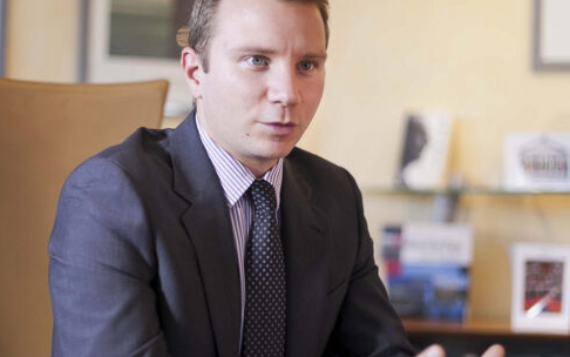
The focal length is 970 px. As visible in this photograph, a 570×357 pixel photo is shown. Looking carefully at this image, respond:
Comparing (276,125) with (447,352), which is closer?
(276,125)

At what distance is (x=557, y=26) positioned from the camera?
3.15 metres

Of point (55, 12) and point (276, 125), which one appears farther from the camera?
point (55, 12)

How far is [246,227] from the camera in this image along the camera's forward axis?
147 centimetres

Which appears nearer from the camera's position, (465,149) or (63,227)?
(63,227)

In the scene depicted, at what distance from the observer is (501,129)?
317 cm

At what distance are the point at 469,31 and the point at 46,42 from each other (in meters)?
1.38

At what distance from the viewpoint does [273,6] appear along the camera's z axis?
1376 millimetres

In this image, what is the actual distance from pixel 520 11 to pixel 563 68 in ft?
0.78

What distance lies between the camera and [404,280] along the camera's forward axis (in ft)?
9.93

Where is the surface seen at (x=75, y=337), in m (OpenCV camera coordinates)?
(-0.27, 0.20, 1.24)

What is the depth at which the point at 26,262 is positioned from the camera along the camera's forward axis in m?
1.62

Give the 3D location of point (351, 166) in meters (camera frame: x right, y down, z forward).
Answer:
(0.22, -0.04, 3.28)

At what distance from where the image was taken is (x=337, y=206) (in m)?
1.62

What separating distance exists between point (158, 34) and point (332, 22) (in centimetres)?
59

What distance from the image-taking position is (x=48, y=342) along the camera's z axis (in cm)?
164

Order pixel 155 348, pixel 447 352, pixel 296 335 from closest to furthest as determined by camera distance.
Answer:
pixel 155 348 < pixel 296 335 < pixel 447 352

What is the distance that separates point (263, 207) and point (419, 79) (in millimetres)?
1874

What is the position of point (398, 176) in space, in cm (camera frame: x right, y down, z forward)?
(37, -1, 318)

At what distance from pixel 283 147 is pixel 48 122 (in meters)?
0.51

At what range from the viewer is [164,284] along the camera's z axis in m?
1.31

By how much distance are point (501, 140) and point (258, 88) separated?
1941 mm

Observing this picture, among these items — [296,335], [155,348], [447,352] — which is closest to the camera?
[155,348]
